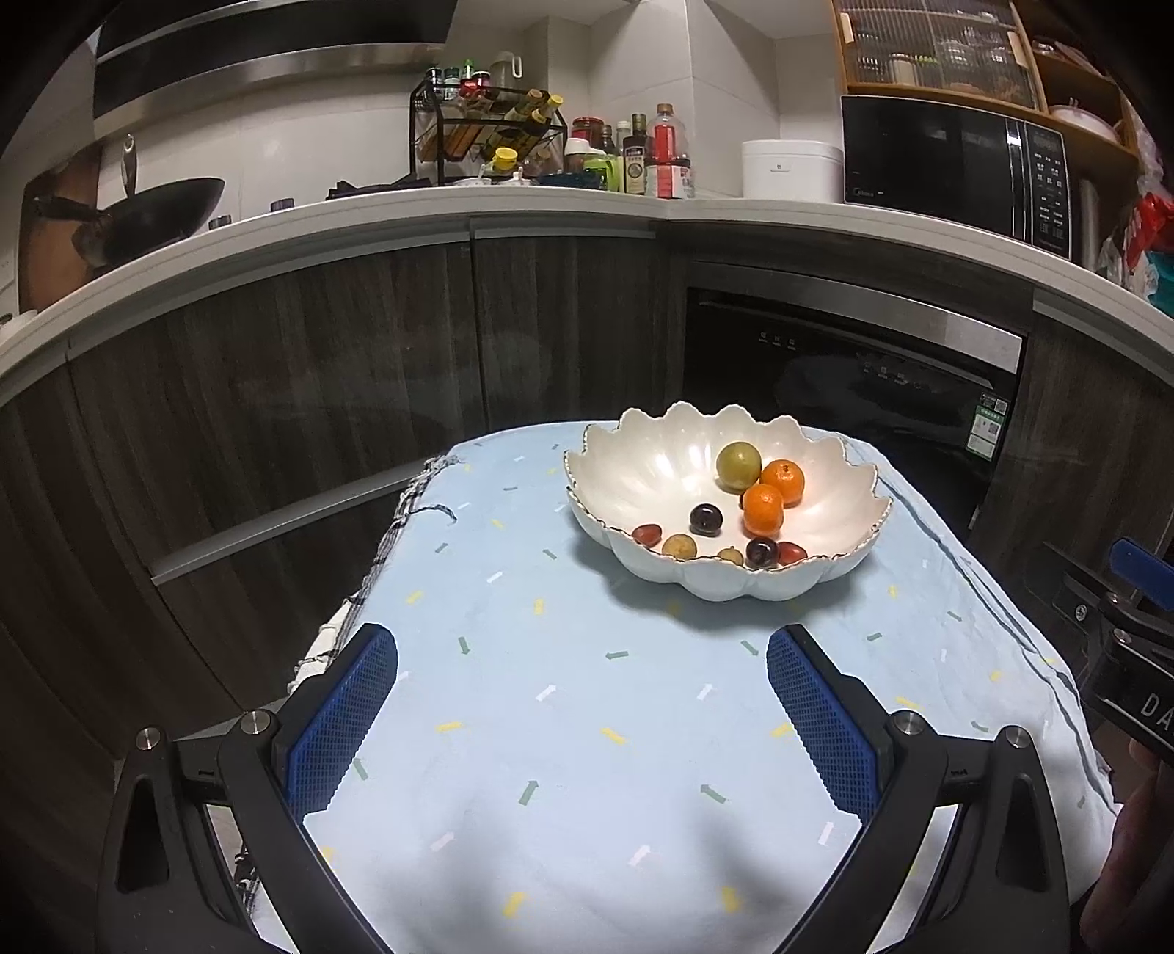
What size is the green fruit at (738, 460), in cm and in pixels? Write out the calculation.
True size ≈ 5.2 cm
Endpoints: (738, 441), (738, 492)
Size in the image = 492 - 441 = 51 px
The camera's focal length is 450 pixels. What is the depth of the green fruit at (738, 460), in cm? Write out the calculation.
Depth = focal length * true size / size in the image = 450 * 5.2 / 51 = 45.9 cm
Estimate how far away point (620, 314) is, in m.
0.748
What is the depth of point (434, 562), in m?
0.364
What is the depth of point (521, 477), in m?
0.492
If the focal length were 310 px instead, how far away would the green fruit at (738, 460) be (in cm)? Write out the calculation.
Depth = focal length * true size / size in the image = 310 * 5.2 / 51 = 31.6 cm
